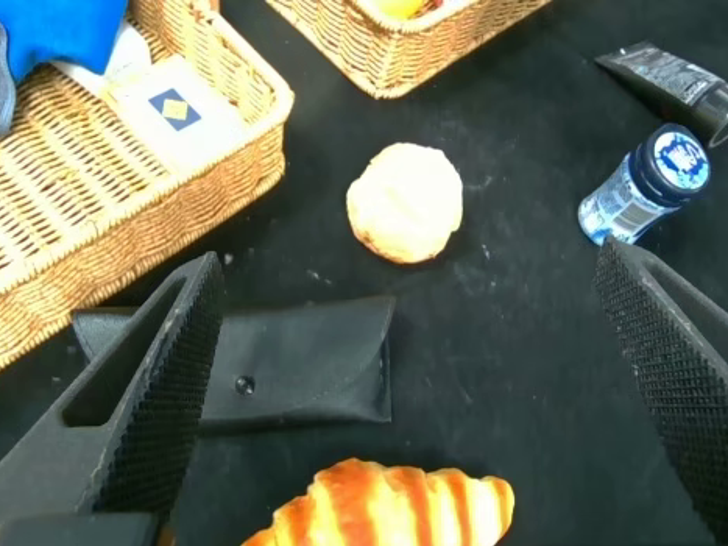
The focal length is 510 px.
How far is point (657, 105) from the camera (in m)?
0.456
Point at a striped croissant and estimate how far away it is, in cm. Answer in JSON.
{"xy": [373, 507], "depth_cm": 23.4}
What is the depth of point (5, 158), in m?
0.311
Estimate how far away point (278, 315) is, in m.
0.272
